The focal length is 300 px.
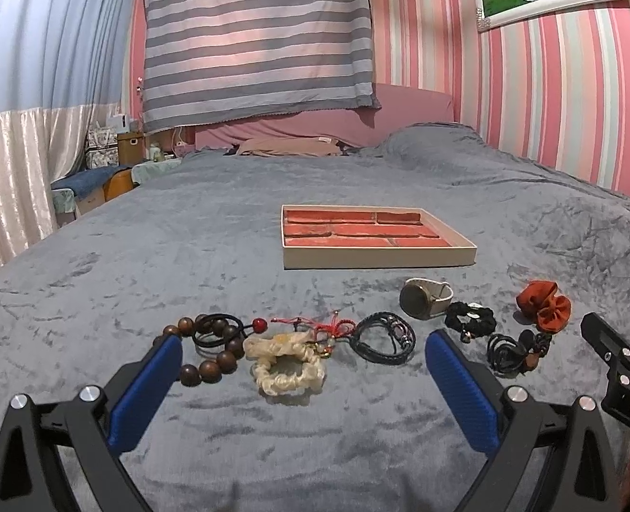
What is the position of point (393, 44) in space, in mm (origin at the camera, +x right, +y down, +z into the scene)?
(645, -1662, 1840)

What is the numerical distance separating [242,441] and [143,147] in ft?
8.24

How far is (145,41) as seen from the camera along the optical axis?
1.55 metres

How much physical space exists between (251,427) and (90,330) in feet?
0.76

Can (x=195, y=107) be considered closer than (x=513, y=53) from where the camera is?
No

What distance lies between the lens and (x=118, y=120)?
1.77 metres

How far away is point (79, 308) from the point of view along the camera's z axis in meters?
0.30

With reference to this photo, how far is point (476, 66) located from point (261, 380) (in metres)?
2.34

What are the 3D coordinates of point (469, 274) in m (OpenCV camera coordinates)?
(0.256, 0.032, 0.439)

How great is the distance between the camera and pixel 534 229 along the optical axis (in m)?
0.56

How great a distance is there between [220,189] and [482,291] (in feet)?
2.66

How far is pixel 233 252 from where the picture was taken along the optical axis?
0.49 m

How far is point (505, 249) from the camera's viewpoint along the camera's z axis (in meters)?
0.52

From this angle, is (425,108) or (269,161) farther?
(425,108)

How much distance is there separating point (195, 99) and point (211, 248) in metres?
1.84

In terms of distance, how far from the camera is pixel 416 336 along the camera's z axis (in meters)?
0.31

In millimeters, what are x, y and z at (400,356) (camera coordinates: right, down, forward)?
(85, 99, 270)

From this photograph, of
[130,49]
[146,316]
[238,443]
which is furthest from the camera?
[130,49]

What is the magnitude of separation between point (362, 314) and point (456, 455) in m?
0.20

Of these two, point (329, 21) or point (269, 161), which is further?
point (329, 21)

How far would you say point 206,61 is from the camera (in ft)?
5.53

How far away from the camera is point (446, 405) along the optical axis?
0.21 m

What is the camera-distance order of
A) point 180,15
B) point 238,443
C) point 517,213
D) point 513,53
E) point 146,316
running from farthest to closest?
1. point 180,15
2. point 513,53
3. point 517,213
4. point 146,316
5. point 238,443
